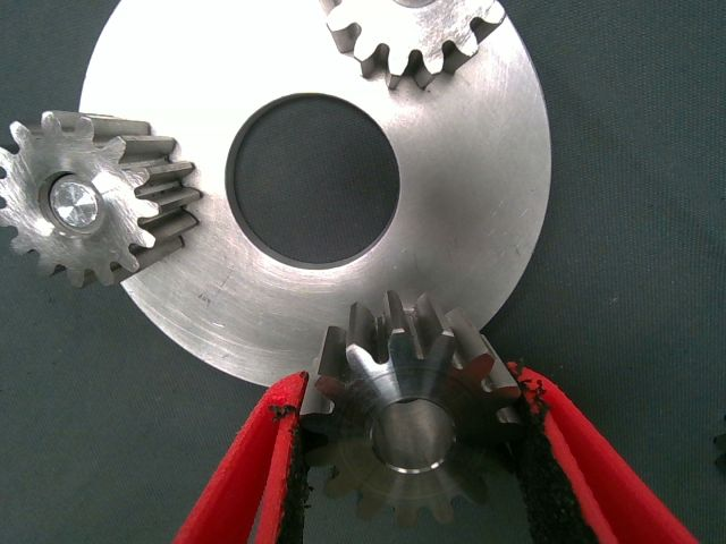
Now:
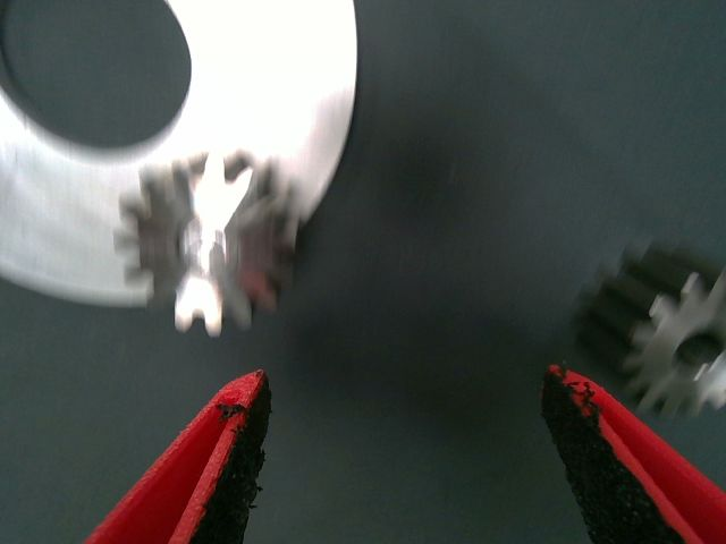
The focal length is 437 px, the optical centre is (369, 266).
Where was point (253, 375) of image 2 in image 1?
on the gripper
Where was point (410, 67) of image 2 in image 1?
[583, 178]
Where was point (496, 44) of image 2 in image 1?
[667, 160]
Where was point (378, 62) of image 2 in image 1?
[555, 174]
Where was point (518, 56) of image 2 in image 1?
[688, 171]
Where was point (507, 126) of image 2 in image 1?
[670, 234]
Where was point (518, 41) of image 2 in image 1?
[690, 157]
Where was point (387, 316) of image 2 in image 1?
hidden
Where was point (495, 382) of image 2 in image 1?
hidden
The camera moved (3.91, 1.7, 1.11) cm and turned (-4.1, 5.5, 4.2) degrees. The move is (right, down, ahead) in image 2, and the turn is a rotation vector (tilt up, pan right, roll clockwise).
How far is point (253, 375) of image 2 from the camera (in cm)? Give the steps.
In image 1: it moves with the camera, so can't triangulate
Depth by eye ≈ 9.0 cm
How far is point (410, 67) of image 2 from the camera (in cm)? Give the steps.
In image 1: (583, 178)
Lens distortion: small
With the camera's turn undone = (583, 178) rotated by (4.1, -5.5, -4.2) degrees = (529, 136)
Shift in x = 529 - 410 = 119 px
Pixels from centre = 529 - 369 = 160 px
Depth = (focal length · move right - pixels from centre · move ahead) / shift = (437 · 3.91 - 160 · 1.11) / 119 = (1708.67 - 177.6) / 119 = 1531.07 / 119 = 12.9 cm
